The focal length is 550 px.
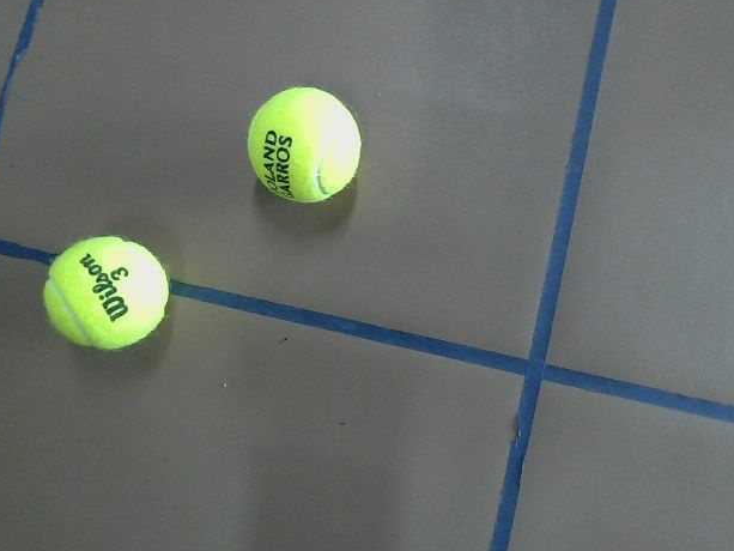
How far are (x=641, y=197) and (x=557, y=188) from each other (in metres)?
0.05

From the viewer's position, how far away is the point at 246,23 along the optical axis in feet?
1.27

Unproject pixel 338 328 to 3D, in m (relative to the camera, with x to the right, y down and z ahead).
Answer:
(-0.019, 0.034, 0.358)

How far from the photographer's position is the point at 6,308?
1.251ft

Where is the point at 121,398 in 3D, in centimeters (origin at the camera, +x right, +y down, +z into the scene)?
(-16.1, 8.1, 36.6)

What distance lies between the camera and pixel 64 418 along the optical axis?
0.37 m

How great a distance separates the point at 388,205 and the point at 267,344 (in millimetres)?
120

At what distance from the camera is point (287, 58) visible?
38.2 centimetres

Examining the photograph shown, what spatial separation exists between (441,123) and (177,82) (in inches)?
7.33

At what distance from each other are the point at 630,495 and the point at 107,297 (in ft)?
1.07

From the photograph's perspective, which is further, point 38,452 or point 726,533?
point 38,452

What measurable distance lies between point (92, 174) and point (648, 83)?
0.38 m

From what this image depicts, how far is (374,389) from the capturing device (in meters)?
0.35

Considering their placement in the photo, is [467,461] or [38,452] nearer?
[467,461]

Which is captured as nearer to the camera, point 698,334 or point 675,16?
point 698,334

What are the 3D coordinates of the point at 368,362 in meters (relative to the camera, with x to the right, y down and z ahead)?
(0.001, 0.055, 0.354)

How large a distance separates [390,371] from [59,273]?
0.664 feet

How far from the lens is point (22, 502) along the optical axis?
0.36 meters

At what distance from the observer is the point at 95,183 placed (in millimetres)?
385

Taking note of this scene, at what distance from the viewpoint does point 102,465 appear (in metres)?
0.36

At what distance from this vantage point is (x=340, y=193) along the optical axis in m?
0.37
